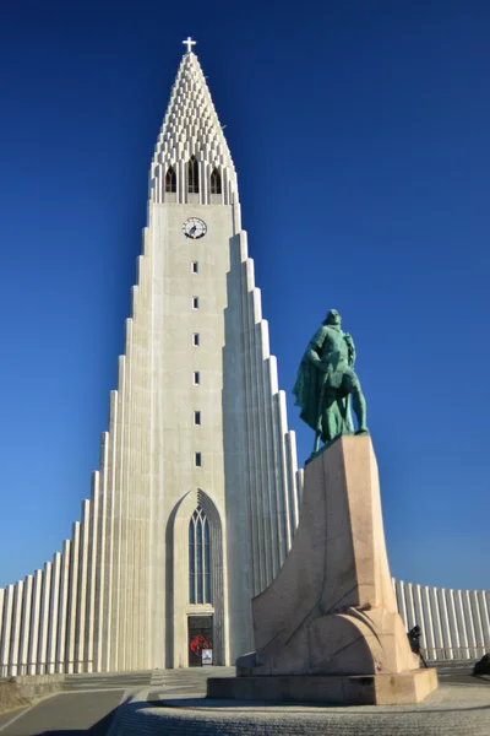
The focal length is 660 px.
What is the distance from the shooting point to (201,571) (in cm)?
2747

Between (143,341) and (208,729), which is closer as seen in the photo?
(208,729)

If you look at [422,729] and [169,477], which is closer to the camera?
[422,729]

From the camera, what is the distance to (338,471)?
9445 millimetres

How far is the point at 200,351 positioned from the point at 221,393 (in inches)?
87.9

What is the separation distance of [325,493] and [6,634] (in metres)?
19.9

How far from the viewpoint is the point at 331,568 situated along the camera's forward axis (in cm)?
911

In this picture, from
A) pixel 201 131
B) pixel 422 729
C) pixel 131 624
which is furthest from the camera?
pixel 201 131

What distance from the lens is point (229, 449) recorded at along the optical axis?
1150 inches

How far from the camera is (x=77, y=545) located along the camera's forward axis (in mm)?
25938

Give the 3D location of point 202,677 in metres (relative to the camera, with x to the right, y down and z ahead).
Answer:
(-1.31, 9.62, 20.55)

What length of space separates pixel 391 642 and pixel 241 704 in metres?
1.95

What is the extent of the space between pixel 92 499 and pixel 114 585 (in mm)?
3439

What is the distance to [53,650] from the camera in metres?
24.8

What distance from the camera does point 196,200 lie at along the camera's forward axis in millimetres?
33938

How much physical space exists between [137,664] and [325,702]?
19802 millimetres

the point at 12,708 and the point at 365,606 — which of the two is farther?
the point at 12,708

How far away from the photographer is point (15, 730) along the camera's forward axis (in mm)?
10750

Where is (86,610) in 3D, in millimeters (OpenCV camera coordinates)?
(-6077, 9269, 25312)

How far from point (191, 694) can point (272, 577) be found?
16205 mm

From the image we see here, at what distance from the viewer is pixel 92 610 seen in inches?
993

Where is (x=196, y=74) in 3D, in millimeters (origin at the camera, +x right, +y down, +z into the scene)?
(-2870, -17400, 39188)

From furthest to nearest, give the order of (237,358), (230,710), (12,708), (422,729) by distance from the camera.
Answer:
1. (237,358)
2. (12,708)
3. (230,710)
4. (422,729)
